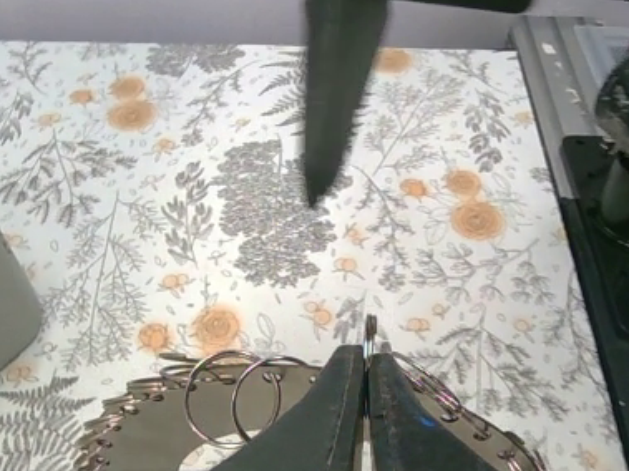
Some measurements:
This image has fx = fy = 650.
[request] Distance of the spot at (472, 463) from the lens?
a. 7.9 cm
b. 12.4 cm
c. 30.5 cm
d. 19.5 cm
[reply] a
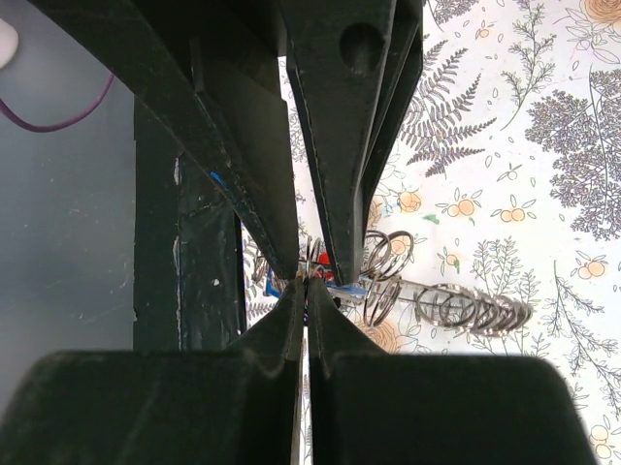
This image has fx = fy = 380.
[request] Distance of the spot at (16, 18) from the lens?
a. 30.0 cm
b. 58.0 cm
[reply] b
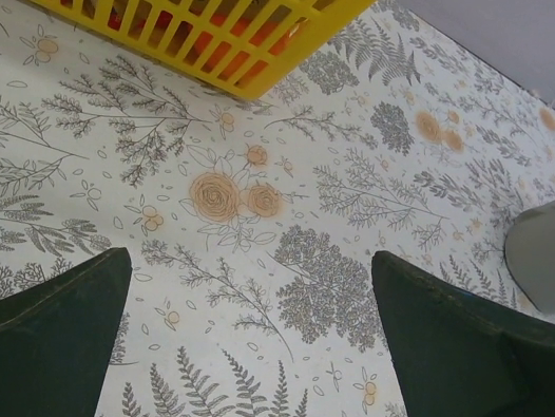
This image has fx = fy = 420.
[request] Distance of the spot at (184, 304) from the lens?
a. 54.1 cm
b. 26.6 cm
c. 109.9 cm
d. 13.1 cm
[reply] b
